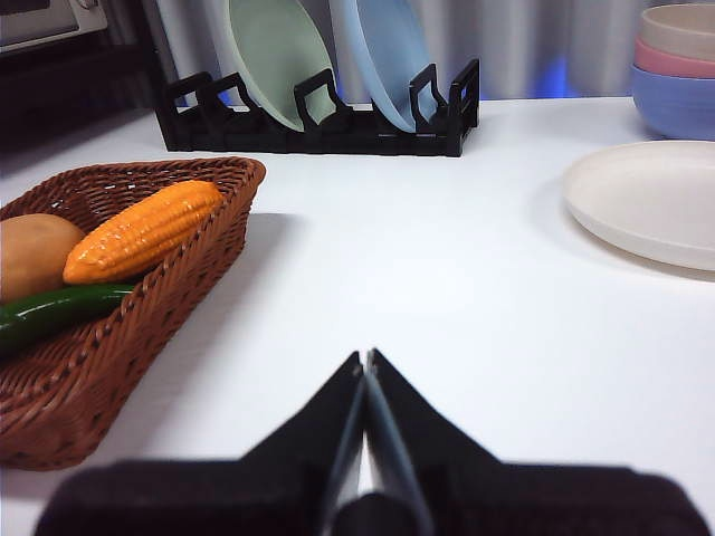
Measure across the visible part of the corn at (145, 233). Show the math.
Physical size ≈ 12.4 cm
Edges: (66, 282), (218, 189)
Size in the image = √((218 - 66)² + (282 - 189)²) = 178 px
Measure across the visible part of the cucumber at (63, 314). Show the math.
Physical size ≈ 2.5 cm
Edges: (54, 291), (70, 329)
Size in the image = √((70 - 54)² + (329 - 291)²) = 41 px
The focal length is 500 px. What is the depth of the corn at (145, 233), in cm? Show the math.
Depth = focal length × physical size / size in the image = 500 × 12.4 / 178 = 34.8 cm
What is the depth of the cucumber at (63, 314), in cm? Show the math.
Depth = focal length × physical size / size in the image = 500 × 2.5 / 41 = 30.5 cm
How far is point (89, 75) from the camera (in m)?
0.723
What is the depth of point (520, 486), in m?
0.055
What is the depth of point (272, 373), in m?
0.284
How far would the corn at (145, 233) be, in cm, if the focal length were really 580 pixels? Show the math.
Depth = focal length × physical size / size in the image = 580 × 12.4 / 178 = 40.4 cm
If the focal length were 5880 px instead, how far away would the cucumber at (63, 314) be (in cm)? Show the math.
Depth = focal length × physical size / size in the image = 5880 × 2.5 / 41 = 358.5 cm
